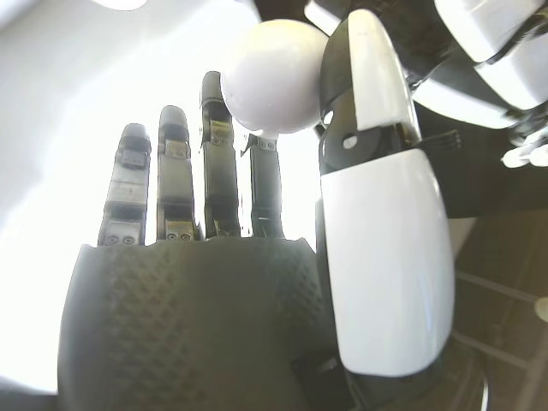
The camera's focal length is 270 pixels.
Query: Depth estimate for point x=26, y=95, please.
Result: 26.3 cm
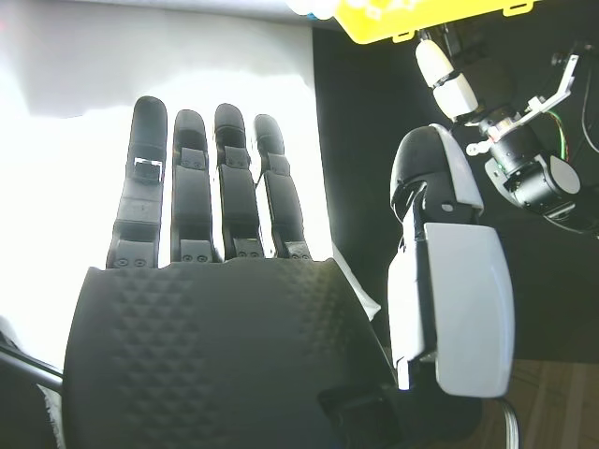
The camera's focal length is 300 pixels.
Query: Depth estimate for point x=66, y=78, please.
Result: 32.9 cm
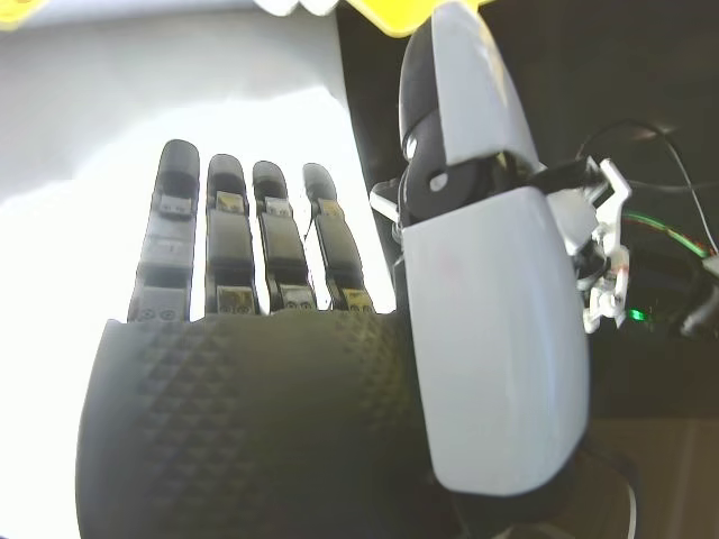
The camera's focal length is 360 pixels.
Query: Depth estimate for point x=35, y=292, please.
Result: 30.4 cm
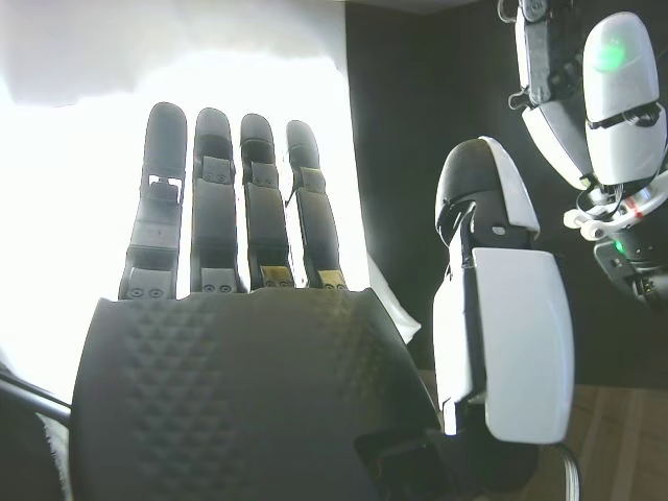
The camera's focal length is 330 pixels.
Query: Depth estimate for point x=32, y=163, please.
Result: 31.3 cm
